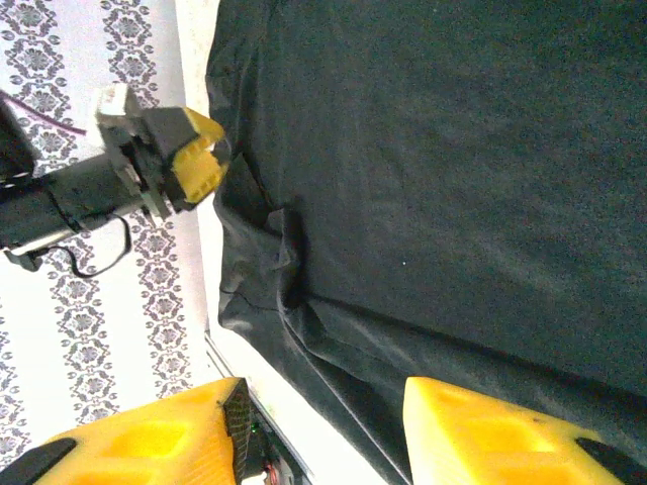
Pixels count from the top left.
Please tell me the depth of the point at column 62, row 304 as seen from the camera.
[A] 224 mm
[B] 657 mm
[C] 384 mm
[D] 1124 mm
B
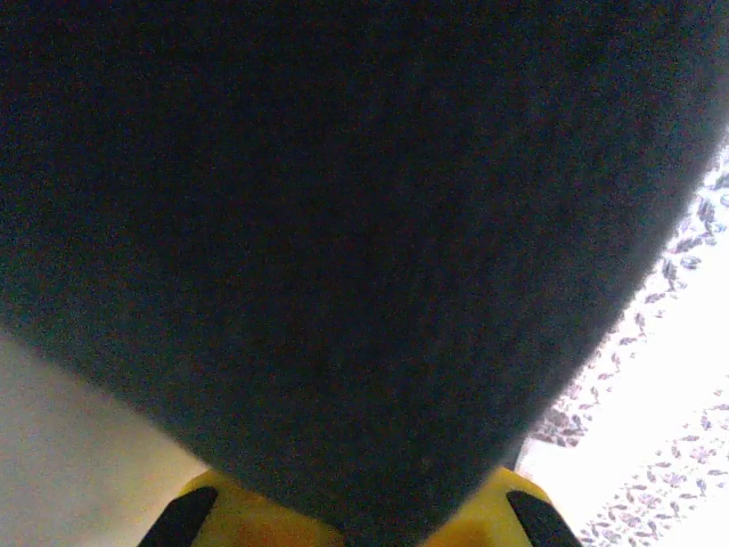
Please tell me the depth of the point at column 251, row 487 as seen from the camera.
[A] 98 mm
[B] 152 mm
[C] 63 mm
C
